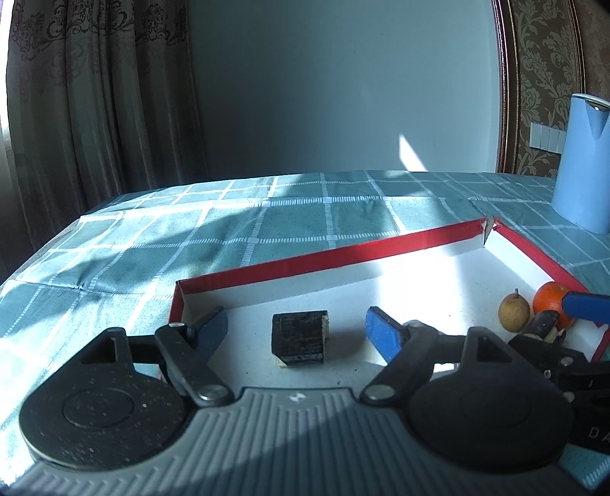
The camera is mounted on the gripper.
distance camera to the spot at pixel (131,39): 0.655 metres
the spot at pixel (385,23) distance to camera: 0.769 metres
the spot at pixel (318,102) depth value: 0.997 metres
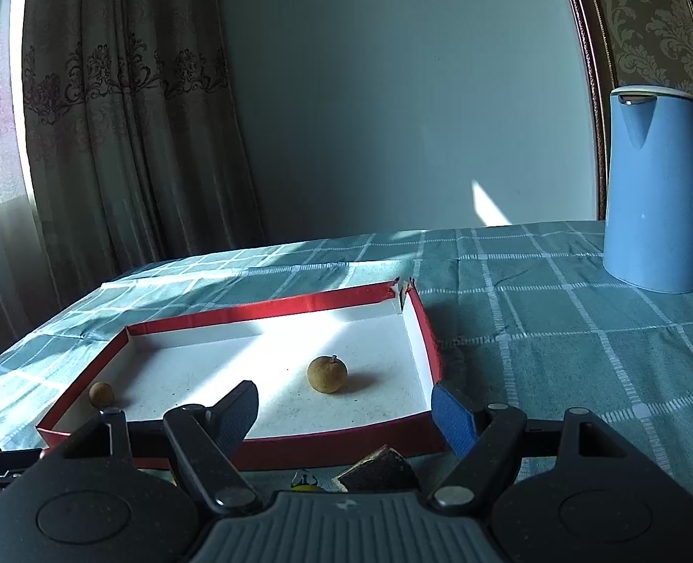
distance camera to the spot at pixel (260,532): 0.046 metres
the spot at pixel (333,181) distance to camera: 1.281 metres
the spot at pixel (333,188) depth value: 1.290 metres
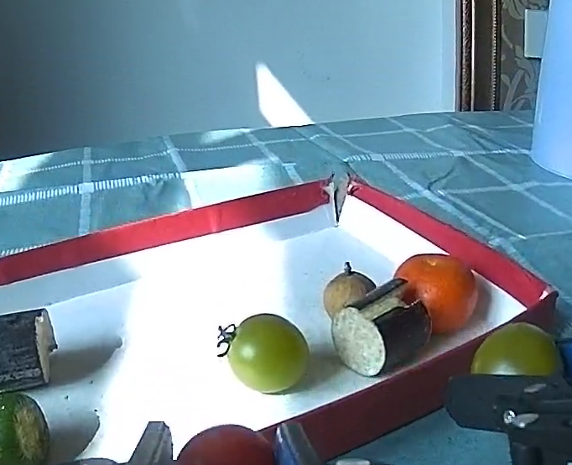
distance camera to the spot at pixel (569,326): 0.315 metres
the spot at pixel (156,186) distance to camera: 0.533 metres
the spot at pixel (431,3) depth value: 1.119 metres
